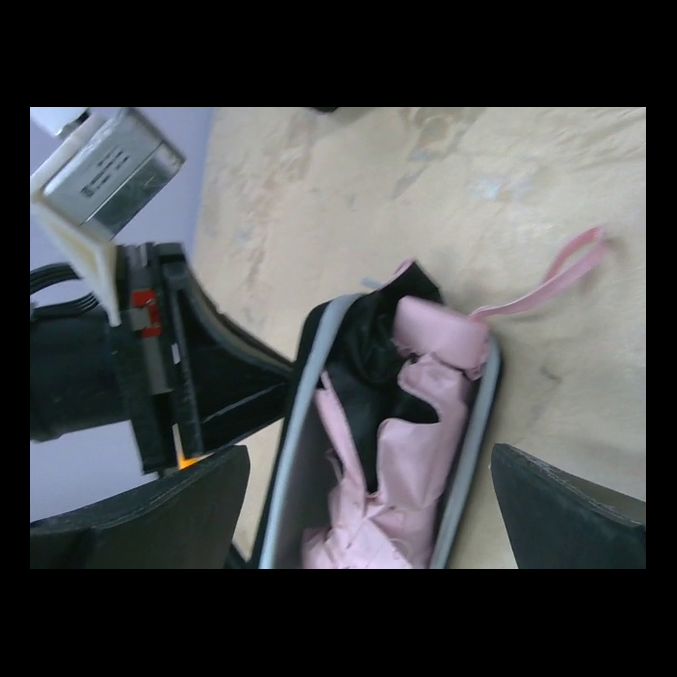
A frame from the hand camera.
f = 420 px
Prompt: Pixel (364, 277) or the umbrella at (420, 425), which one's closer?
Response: The nearer one is the umbrella at (420, 425).

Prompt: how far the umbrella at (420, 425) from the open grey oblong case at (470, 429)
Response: Close to 3.6 centimetres.

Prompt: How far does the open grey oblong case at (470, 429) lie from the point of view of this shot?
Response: Its depth is about 20.4 centimetres.

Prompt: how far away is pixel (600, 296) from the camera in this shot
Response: Close to 18.0 centimetres.

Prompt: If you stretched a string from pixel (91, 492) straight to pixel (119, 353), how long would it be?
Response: Around 69.6 centimetres, point to point.

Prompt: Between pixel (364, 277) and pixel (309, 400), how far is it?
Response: roughly 15.5 centimetres

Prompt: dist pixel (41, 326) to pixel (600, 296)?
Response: They're about 24.5 centimetres apart.

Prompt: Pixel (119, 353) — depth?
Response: Estimated at 17.6 centimetres.

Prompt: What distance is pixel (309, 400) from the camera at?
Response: Around 20.0 centimetres.

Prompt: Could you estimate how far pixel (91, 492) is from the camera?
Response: 73.4 centimetres.

